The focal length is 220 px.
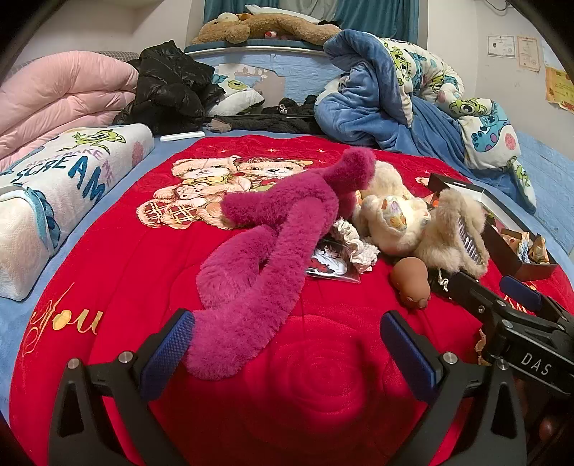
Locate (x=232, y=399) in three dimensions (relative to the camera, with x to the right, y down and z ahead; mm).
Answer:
(-30, 83, 96)

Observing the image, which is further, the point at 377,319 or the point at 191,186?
the point at 191,186

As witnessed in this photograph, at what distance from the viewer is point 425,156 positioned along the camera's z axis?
27.55 inches

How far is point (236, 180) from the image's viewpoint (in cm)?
33.7

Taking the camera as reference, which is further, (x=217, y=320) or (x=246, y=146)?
(x=246, y=146)

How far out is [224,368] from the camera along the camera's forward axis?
0.338 feet

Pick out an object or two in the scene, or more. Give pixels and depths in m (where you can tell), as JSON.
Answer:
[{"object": "long magenta plush", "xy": [272, 236]}, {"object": "cream plush", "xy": [387, 214], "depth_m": 0.175}, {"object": "printed pillow", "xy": [53, 200]}, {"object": "brown plush", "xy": [258, 26]}, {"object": "pink quilt", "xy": [64, 100]}, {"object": "red blanket", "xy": [150, 286], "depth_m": 0.145}]

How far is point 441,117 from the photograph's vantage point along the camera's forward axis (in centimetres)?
68.6

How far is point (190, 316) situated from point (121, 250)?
0.448 feet

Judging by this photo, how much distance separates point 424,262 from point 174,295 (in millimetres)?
207

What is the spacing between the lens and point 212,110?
0.857 meters

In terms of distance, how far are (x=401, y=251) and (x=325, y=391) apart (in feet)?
0.459

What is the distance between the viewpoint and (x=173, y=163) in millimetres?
384

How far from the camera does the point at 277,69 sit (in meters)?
0.931

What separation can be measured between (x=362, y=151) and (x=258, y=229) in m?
0.102

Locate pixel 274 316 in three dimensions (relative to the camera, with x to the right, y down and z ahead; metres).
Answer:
(-0.007, 0.040, 0.122)

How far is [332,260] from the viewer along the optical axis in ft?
0.615

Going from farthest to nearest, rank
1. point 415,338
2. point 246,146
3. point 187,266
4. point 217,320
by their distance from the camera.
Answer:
point 246,146 → point 187,266 → point 217,320 → point 415,338
